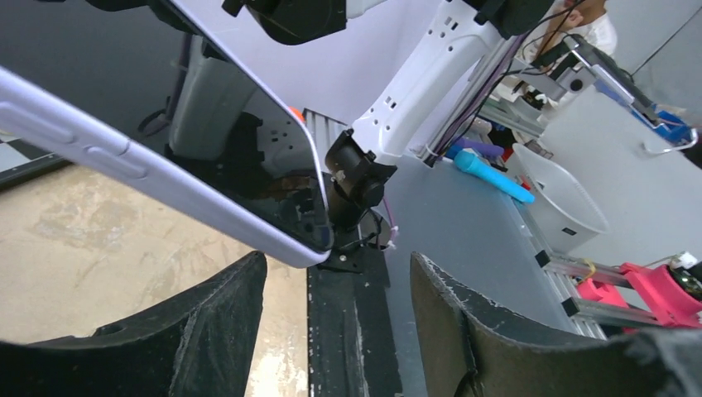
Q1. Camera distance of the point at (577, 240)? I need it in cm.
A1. 99.5 cm

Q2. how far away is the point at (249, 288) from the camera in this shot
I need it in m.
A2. 0.123 m

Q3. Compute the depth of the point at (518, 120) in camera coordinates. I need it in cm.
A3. 134.6 cm

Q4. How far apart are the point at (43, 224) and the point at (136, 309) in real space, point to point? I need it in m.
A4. 0.135 m

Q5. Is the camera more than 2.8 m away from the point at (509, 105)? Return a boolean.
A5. False

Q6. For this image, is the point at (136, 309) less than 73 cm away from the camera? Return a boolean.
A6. True

